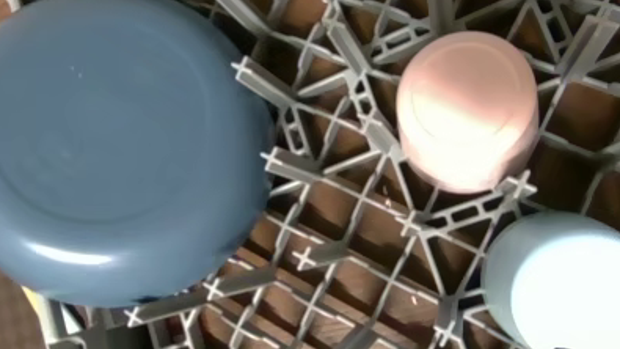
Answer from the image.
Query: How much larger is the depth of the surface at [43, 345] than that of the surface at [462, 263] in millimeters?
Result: With the surface at [462, 263] set to zero depth, the surface at [43, 345] sits at 84 mm.
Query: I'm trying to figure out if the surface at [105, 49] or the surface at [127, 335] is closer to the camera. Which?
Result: Comparing the surface at [105, 49] and the surface at [127, 335], the smaller distance from the camera belongs to the surface at [105, 49].
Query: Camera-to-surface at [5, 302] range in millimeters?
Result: The camera sees the surface at [5, 302] at a depth of 410 mm.
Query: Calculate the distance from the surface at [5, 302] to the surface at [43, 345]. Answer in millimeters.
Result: Measured point to point, the surface at [5, 302] and the surface at [43, 345] are 53 mm apart.
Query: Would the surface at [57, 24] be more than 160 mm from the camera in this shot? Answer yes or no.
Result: yes
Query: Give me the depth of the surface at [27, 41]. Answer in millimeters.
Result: Measured from the camera, the surface at [27, 41] is 274 mm away.
